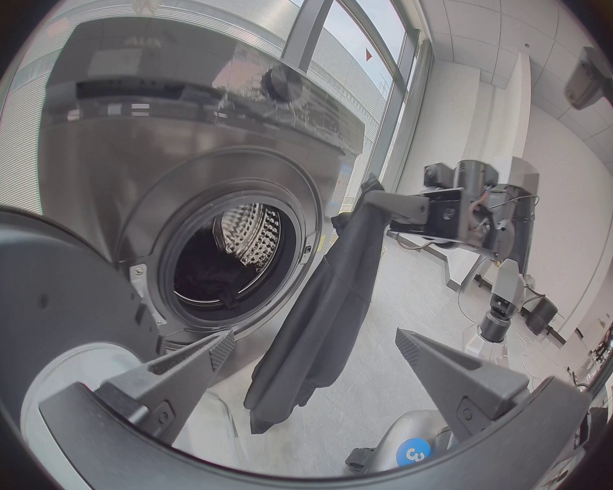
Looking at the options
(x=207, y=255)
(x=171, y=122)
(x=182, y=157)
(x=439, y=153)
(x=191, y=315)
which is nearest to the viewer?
(x=171, y=122)

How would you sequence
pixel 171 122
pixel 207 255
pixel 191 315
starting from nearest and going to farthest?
pixel 171 122 → pixel 191 315 → pixel 207 255

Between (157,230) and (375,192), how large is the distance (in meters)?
0.259

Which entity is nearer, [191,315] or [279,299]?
[191,315]

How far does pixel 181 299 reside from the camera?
0.311 metres

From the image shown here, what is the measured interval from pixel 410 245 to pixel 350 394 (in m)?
2.306

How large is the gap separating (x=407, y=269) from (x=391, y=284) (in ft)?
1.540

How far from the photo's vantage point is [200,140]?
165 mm

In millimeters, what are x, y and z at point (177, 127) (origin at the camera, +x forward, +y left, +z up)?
(138, 141, 127)

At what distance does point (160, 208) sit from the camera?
17.2 cm

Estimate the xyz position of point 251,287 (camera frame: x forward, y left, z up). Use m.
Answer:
(0.478, 0.160, -0.123)

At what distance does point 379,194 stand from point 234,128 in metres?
0.192

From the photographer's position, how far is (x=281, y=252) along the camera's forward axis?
18.65 inches

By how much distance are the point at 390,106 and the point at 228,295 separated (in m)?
2.351

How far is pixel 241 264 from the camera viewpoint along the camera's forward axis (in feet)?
1.865

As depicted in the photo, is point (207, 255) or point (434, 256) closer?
point (207, 255)

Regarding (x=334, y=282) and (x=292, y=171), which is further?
(x=292, y=171)

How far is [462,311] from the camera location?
115.0 cm

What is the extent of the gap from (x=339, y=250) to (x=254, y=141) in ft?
0.630

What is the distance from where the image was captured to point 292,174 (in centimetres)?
30.8

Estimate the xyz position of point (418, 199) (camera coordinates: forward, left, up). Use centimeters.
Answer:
(14.9, -11.0, 4.5)

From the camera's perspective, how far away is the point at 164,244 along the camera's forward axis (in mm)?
196

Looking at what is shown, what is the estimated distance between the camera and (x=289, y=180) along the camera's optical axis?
31.4cm
